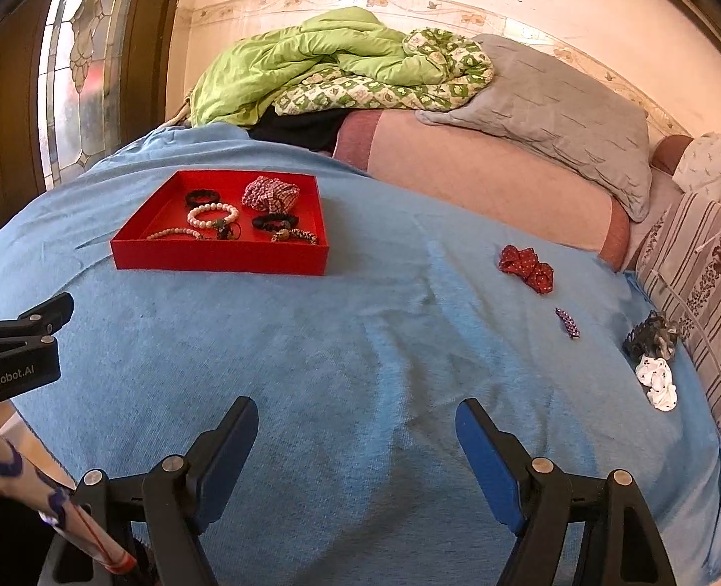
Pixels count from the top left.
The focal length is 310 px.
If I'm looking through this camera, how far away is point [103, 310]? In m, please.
Approximately 0.210 meters.

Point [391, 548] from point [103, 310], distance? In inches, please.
They're about 11.8 inches apart.

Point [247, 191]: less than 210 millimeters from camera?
no

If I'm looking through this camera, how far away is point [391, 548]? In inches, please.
Point [391, 548] sits about 4.9 inches away.

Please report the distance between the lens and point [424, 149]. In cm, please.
It's about 64.2 centimeters away.

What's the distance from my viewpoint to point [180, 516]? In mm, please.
Maybe 45 millimeters.

